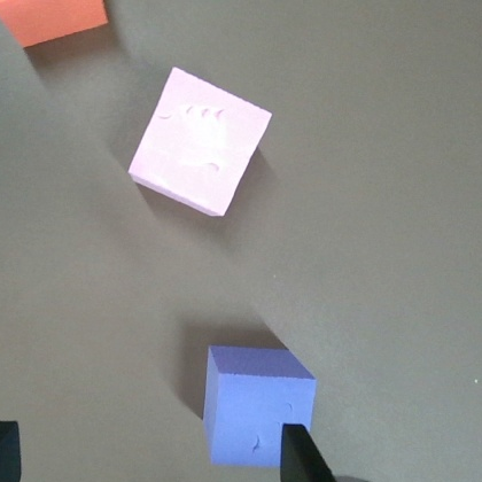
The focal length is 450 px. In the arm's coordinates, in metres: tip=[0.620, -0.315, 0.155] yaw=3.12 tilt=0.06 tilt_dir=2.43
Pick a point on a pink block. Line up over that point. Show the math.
Pink block: pixel (203, 132)
Where the gripper would land: (154, 339)
Gap right in the picture ~ 0.031 m
Gap up in the picture ~ 0.133 m
Picture right, in the arm's axes = (cos(yaw), sin(yaw)) = (cos(3.12), sin(3.12)) = (-1.000, 0.022)
Picture up, in the arm's axes = (-sin(yaw), cos(yaw)) = (-0.022, -1.000)
Move = gap right * picture right + gap up * picture up = 0.031 * (-1.000, 0.022) + 0.133 * (-0.022, -1.000) = (-0.034, -0.132) m
New position = tip + move = (0.620, -0.315) + (-0.034, -0.132) = (0.586, -0.447) m
Length of the move = sqrt((-0.034)**2 + (-0.132)**2) = 0.136 m
Lined up before the move (within 0.02 m)? 0.136 >= 0.02, so no
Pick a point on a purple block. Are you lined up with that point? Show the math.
Purple block: pixel (259, 389)
Where the gripper would land: (154, 339)
Gap right in the picture ~ 0.063 m
Gap up in the picture ~ -0.017 m
Picture right, in the arm's axes = (cos(yaw), sin(yaw)) = (cos(3.12), sin(3.12)) = (-1.000, 0.022)
Picture up, in the arm's axes = (-sin(yaw), cos(yaw)) = (-0.022, -1.000)
Move = gap right * picture right + gap up * picture up = 0.063 * (-1.000, 0.022) + (-0.017) * (-0.022, -1.000) = (-0.063, 0.018) m
New position = tip + move = (0.620, -0.315) + (-0.063, 0.018) = (0.557, -0.297) m
Length of the move = sqrt((-0.063)**2 + 0.018**2) = 0.066 m
Lined up (within 0.02 m)? 0.066 >= 0.02, so no
